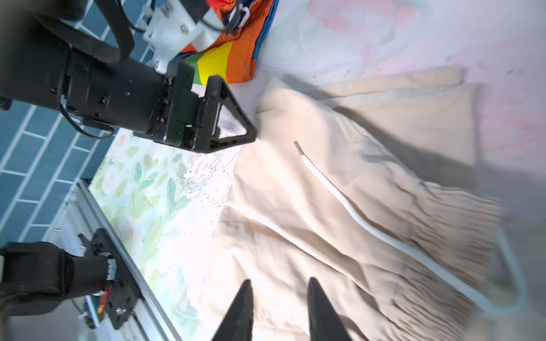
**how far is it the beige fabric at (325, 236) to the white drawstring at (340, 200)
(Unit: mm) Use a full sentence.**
As the crow flies, the beige fabric at (325, 236) to the white drawstring at (340, 200) is 35 mm.

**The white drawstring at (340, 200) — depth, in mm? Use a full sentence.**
The white drawstring at (340, 200) lies at roughly 185 mm from the camera.

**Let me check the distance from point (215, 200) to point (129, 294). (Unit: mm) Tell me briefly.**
Straight-line distance, point (215, 200) to point (129, 294): 219 mm.

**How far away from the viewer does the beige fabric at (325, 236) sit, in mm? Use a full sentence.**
The beige fabric at (325, 236) is at a depth of 186 mm.

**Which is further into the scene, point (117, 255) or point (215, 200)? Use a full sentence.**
In this photo, of point (117, 255) and point (215, 200), the more distant one is point (117, 255).

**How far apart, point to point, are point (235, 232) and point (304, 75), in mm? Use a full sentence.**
As the crow flies, point (235, 232) to point (304, 75) is 233 mm.

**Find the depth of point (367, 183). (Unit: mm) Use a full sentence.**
Point (367, 183) has a depth from the camera of 177 mm.

